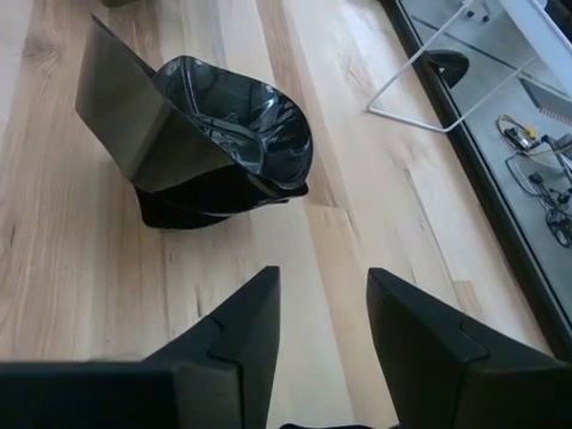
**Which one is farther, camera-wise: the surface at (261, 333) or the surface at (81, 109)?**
the surface at (81, 109)

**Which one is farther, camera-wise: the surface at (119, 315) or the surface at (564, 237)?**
the surface at (564, 237)

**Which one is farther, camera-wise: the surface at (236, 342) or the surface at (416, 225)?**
the surface at (416, 225)

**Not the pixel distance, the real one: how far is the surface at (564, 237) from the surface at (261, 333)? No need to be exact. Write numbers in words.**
one hundred thirty inches

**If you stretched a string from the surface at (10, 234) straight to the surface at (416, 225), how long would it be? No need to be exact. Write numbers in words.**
eleven inches

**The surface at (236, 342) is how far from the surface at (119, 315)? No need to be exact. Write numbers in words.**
five inches

